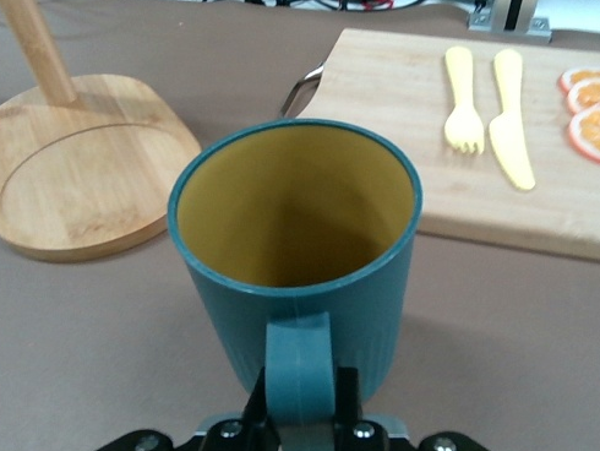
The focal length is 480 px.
(1) Looking at this photo, what's the depth of the surface at (376,163)?
a. 12.1 cm b. 17.4 cm
Solution: b
(2) Which is closest to the camera between the surface at (98,5) and the surface at (81,207)?
a. the surface at (81,207) b. the surface at (98,5)
Solution: a
(3) The surface at (356,103) — depth?
a. 35.8 cm b. 124.1 cm c. 66.7 cm d. 19.2 cm
Solution: a
